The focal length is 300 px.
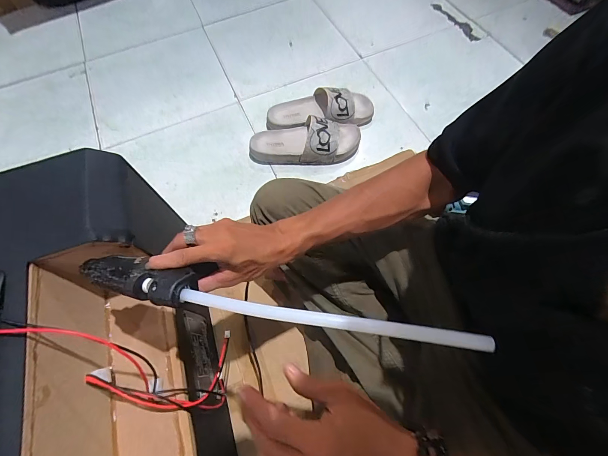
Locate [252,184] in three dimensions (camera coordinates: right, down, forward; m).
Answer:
(-0.131, -0.111, 0.771)

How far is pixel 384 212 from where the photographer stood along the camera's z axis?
378mm

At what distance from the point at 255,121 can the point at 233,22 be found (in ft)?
1.58

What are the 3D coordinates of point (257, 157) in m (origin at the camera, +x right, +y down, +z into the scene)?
(-0.119, -0.181, 0.777)

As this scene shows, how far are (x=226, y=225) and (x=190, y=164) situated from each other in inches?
21.03

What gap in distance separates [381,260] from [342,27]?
92.0 cm

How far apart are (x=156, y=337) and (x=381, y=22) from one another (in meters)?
1.17

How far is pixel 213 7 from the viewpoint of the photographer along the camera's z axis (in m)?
1.10

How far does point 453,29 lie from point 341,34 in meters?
0.38

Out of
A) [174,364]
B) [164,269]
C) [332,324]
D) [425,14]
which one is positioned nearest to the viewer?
[332,324]

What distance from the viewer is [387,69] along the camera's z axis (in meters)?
0.93

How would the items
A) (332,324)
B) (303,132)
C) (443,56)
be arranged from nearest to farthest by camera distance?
(332,324) < (303,132) < (443,56)

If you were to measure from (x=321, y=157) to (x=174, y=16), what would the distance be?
2.987ft

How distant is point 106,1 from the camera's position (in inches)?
45.62

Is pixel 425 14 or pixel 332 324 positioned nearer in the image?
pixel 332 324

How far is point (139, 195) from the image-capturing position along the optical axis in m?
0.51

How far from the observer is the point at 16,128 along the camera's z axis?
0.92m

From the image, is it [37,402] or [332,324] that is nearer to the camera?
[332,324]

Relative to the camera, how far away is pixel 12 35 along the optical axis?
1.10m

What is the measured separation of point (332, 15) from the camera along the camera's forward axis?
41.85 inches

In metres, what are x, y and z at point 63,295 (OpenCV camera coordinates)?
(-0.306, 0.085, 0.384)

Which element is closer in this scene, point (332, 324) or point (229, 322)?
point (332, 324)

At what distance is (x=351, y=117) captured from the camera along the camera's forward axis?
0.80 meters
